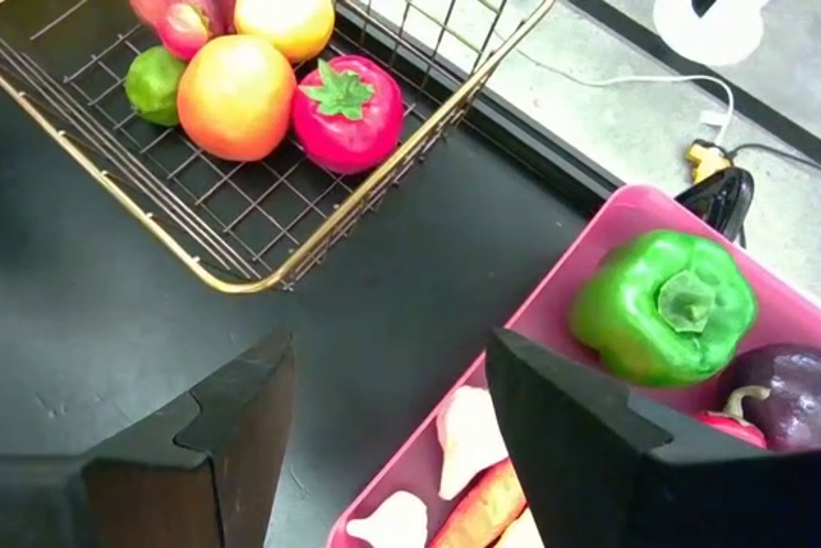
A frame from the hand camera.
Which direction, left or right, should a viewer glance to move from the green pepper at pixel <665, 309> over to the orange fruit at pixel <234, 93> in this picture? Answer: left
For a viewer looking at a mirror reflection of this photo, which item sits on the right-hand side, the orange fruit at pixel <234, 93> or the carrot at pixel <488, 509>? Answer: the orange fruit
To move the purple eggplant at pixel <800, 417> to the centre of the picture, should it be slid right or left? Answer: left
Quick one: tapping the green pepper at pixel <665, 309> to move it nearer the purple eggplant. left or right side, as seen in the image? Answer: left
